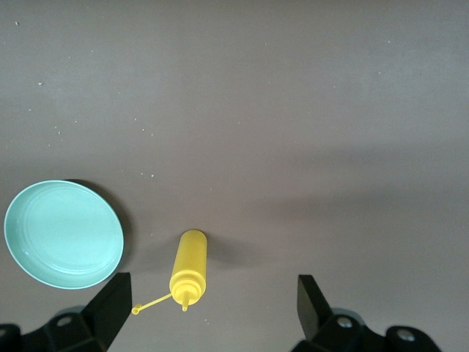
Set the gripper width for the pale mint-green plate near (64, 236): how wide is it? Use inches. 7.8in
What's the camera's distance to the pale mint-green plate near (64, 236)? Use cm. 49.8cm
